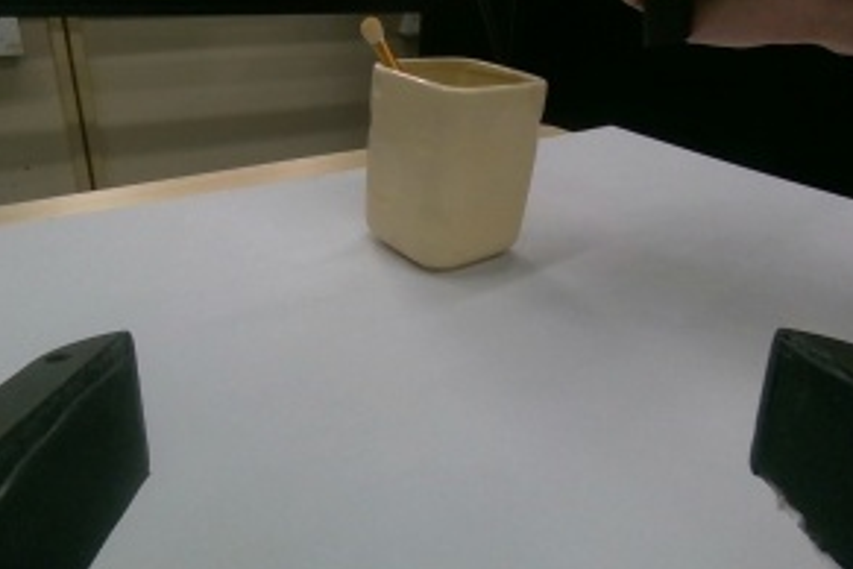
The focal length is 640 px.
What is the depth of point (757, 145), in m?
1.04
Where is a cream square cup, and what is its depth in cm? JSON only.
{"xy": [455, 107], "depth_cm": 33.3}
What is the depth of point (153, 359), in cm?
29.6
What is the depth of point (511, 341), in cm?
32.9
